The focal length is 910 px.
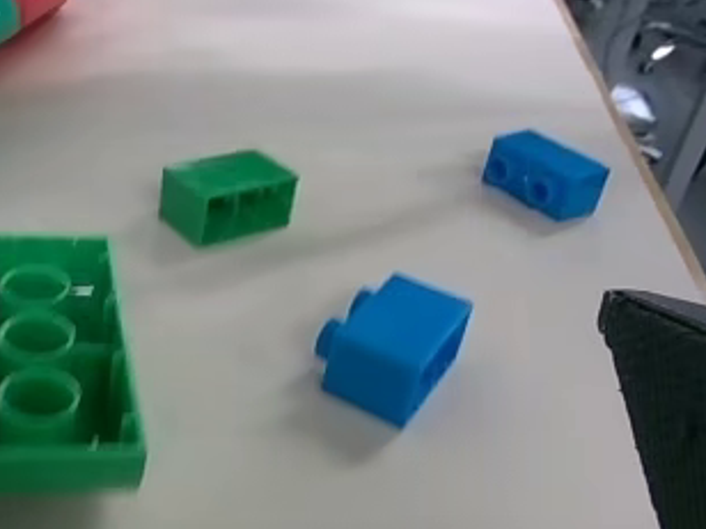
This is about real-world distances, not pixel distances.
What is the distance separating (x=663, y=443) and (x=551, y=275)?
17.6 centimetres

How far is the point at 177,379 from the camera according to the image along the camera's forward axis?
0.190 m

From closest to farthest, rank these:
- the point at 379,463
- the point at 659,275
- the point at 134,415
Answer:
the point at 134,415 → the point at 379,463 → the point at 659,275

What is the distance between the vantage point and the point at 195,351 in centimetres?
20.0

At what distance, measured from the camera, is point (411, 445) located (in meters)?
0.189

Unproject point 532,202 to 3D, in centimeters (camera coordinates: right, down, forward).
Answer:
(5.7, -2.0, 29.9)

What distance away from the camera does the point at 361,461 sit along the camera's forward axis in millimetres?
181

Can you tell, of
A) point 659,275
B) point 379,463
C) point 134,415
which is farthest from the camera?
point 659,275

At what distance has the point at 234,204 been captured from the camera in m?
0.241

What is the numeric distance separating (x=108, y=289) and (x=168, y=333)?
30 millimetres

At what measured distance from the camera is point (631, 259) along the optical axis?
0.285 m

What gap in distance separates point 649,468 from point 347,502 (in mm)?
84

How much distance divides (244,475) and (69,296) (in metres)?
0.048

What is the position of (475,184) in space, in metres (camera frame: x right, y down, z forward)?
(0.040, -0.027, 0.308)

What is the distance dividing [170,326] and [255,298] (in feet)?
0.083

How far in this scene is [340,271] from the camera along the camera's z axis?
242 mm

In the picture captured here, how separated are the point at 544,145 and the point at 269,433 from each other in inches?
6.48

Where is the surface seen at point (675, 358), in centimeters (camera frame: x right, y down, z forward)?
(3.1, 0.9, 9.1)

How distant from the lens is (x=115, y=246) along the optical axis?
0.230 metres

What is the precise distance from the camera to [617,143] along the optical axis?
363mm

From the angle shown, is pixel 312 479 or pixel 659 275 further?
pixel 659 275

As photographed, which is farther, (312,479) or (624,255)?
(624,255)

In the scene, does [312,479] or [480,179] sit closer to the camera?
[312,479]
